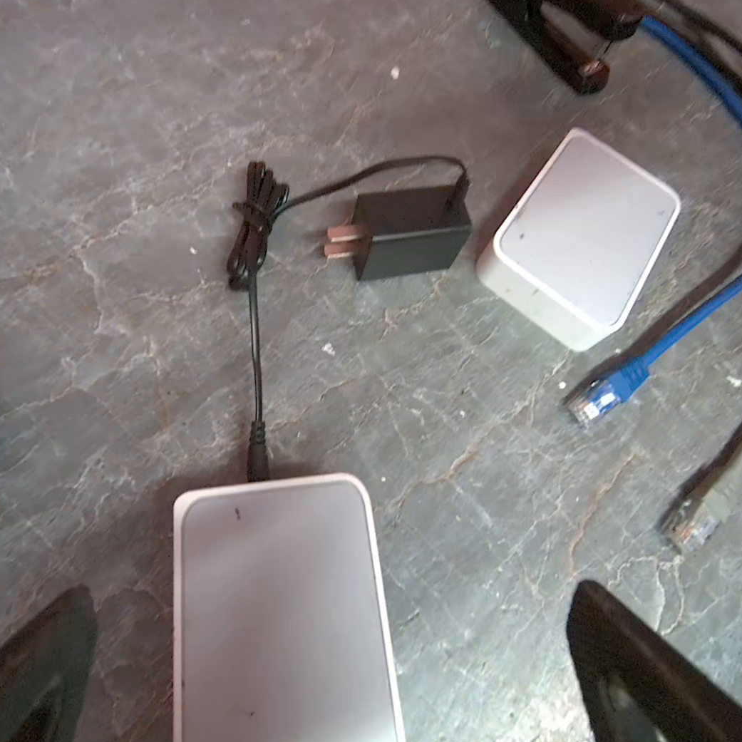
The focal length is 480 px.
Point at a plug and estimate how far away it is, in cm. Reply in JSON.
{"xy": [405, 234], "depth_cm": 21.1}
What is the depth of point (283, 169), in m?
0.259
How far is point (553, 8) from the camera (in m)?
0.317
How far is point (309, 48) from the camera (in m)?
0.299
